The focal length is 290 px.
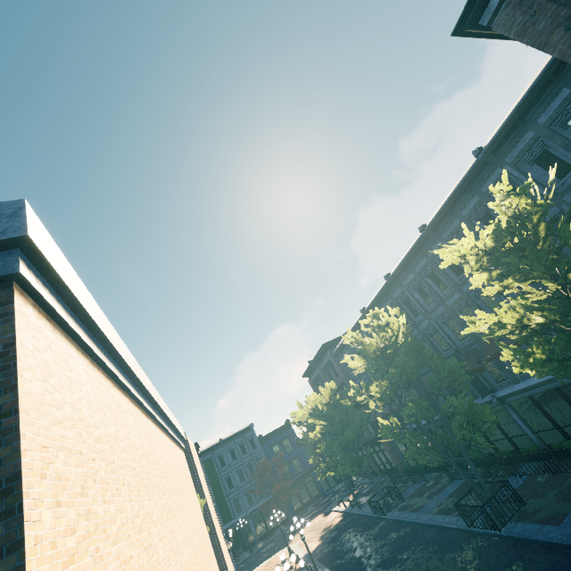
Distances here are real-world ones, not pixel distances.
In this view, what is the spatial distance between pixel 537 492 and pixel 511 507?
1417mm

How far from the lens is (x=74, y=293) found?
403 cm

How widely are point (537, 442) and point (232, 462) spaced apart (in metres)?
38.5

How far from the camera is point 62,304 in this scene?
3.93 m

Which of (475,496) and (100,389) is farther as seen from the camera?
(475,496)

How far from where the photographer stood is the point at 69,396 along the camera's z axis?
3.40 metres

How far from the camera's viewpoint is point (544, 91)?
1155cm

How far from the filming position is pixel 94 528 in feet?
9.57

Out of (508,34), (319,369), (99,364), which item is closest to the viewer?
(99,364)

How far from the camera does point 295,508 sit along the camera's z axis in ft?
132

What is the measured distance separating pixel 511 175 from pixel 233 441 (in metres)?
46.1

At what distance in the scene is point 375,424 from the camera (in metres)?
30.0

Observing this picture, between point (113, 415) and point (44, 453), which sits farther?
point (113, 415)

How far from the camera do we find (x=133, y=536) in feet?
12.8

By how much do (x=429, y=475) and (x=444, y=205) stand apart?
867 inches

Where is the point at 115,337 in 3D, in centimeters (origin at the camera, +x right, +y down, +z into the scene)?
(-346, 106, 582)

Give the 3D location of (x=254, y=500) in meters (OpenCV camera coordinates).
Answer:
(-4.34, 30.38, 40.25)

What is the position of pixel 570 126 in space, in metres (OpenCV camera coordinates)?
(11.37, -6.35, 11.39)

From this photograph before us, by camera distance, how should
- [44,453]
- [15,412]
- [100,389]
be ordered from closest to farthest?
[15,412] < [44,453] < [100,389]

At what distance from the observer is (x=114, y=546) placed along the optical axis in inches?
127

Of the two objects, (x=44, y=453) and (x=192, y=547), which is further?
(x=192, y=547)

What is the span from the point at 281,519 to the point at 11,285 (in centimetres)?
4887

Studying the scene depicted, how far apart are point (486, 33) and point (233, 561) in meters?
38.2
